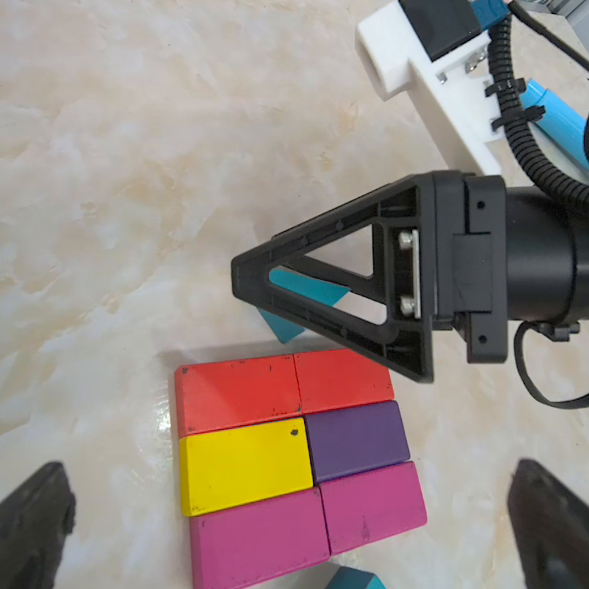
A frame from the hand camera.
How far into the scene is the rectangle at [261, 540], counting from the camera? -> 8 in.
